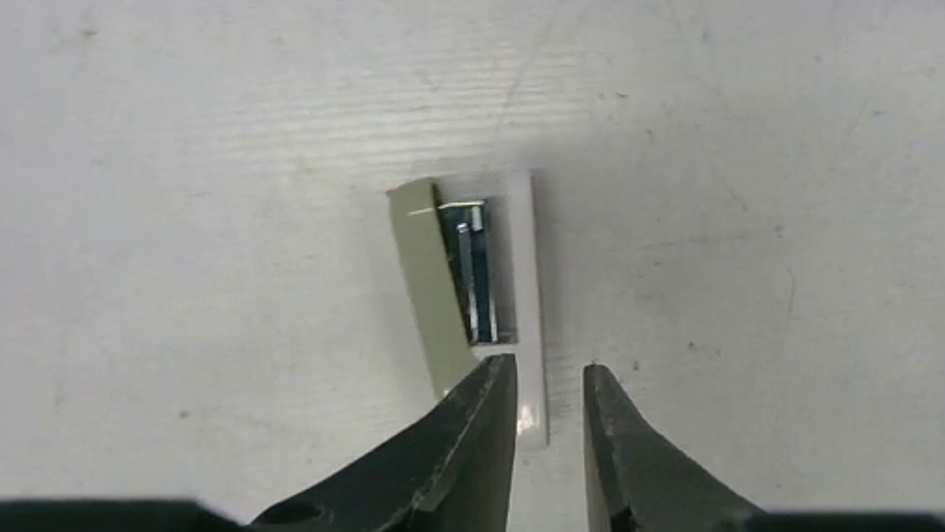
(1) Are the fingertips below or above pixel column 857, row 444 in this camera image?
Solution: above
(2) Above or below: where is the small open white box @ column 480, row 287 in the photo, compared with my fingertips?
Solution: above
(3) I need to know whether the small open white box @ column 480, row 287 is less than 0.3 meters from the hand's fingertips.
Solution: yes
